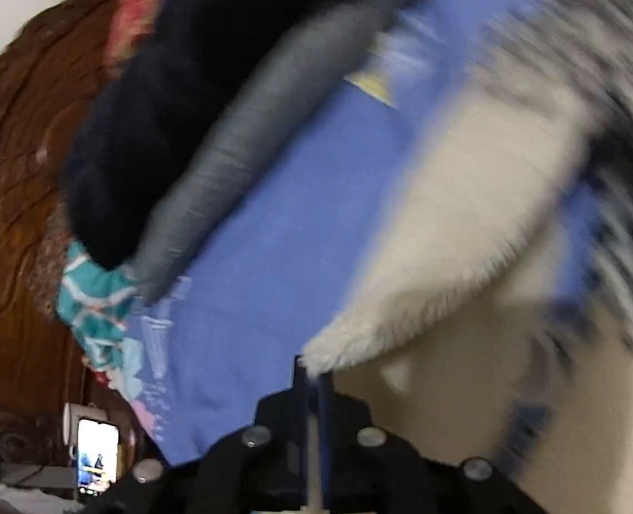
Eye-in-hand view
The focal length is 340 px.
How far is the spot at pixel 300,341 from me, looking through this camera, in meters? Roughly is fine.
Close to 0.21 meters.

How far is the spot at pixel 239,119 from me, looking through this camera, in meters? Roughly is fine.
Close to 0.26 meters.

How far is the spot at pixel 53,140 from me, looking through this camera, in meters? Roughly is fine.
Close to 0.68 meters.

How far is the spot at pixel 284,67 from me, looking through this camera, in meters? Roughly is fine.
Close to 0.24 meters.

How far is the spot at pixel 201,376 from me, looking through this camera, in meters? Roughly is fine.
Close to 0.28 meters.

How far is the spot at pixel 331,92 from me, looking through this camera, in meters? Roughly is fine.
Close to 0.26 meters.

